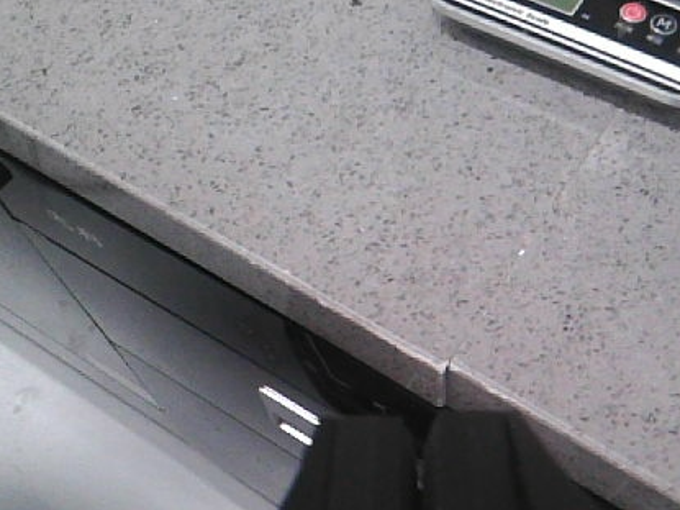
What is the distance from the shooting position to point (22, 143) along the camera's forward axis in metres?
0.39

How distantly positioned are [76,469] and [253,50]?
949 millimetres

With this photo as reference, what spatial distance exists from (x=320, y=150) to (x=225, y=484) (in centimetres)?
88.1

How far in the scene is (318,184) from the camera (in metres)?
0.35

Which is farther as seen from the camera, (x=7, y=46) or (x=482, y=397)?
(x=7, y=46)

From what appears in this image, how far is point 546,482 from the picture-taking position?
0.292 feet

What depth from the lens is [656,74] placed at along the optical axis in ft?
1.11

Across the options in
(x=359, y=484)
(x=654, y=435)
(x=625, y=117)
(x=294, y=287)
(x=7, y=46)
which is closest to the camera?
(x=359, y=484)

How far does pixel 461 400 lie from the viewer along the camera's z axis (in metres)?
0.31

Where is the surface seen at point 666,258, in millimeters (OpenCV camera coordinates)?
(131, 1, 317)

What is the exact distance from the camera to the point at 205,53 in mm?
397

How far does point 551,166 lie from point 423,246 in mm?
69

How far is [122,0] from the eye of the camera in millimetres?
421

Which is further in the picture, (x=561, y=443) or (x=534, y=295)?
(x=534, y=295)

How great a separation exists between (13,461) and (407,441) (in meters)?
1.24

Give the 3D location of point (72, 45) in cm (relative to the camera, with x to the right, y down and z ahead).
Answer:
(-12.9, -10.2, 40.6)

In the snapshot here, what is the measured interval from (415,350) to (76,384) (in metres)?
1.05

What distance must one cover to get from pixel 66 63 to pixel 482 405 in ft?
0.84

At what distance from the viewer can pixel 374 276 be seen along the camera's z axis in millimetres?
324

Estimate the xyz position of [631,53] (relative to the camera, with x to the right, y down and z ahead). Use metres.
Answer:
(0.128, -0.088, 0.346)

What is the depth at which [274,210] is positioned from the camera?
0.34 metres

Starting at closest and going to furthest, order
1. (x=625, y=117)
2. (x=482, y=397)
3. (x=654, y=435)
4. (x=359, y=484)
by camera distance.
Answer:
(x=359, y=484)
(x=654, y=435)
(x=482, y=397)
(x=625, y=117)

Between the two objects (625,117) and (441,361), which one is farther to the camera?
(625,117)
